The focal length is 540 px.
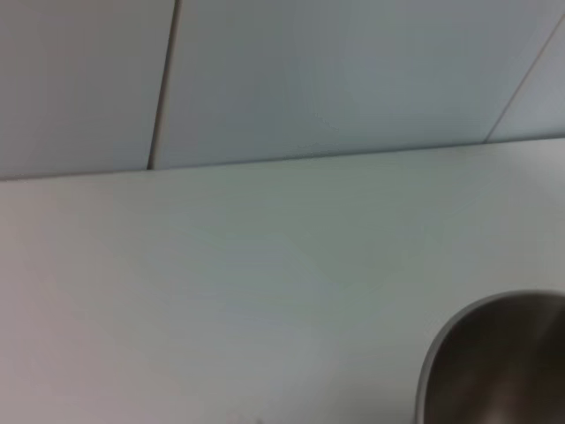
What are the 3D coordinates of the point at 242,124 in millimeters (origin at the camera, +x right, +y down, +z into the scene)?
(-26, -69, 409)

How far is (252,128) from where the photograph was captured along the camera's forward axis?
417mm

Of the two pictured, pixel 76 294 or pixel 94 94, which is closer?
pixel 76 294

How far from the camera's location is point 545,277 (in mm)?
436

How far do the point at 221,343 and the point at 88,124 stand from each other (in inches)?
6.62

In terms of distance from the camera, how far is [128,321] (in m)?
0.293

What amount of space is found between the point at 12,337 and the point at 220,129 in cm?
20.3

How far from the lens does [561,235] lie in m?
0.496

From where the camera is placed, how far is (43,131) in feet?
1.130

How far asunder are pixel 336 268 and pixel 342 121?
15.0 cm

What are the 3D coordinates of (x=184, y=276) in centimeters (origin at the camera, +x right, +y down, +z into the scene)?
(-5.6, 3.8, 33.0)

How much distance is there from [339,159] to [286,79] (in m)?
0.112

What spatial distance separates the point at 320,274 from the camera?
1.194 feet

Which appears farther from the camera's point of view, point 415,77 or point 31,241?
point 415,77

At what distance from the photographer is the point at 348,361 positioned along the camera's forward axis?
31.4 centimetres

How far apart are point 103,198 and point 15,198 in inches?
2.07

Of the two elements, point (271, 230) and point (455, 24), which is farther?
point (455, 24)

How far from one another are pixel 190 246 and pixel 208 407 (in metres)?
0.113

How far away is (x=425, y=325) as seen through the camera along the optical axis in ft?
1.166

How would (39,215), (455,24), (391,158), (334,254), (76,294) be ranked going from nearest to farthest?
(76,294)
(39,215)
(334,254)
(455,24)
(391,158)

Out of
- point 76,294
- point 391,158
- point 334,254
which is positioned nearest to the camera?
point 76,294

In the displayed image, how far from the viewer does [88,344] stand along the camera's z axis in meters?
0.276

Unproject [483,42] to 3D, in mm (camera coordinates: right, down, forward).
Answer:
(186, -154, 488)
